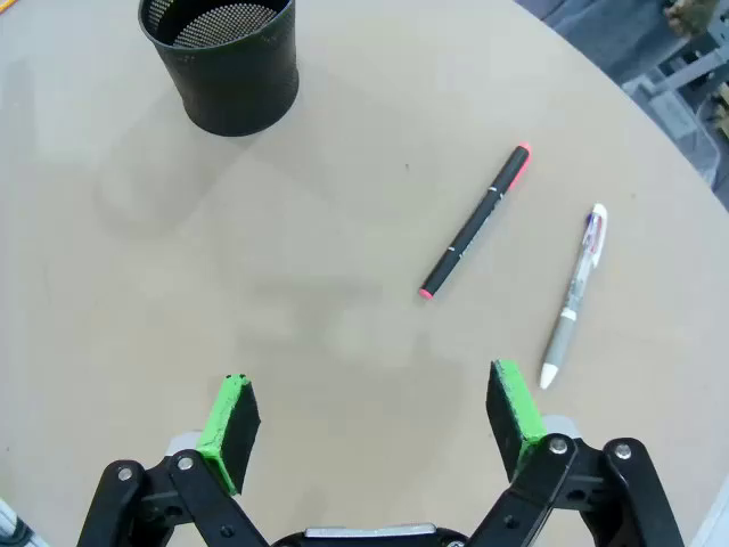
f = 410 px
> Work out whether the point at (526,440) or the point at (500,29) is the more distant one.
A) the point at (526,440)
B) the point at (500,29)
B) the point at (500,29)
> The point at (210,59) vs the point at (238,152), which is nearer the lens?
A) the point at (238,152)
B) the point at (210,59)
B) the point at (210,59)
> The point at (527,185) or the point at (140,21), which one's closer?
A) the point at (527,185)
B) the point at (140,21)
B) the point at (140,21)
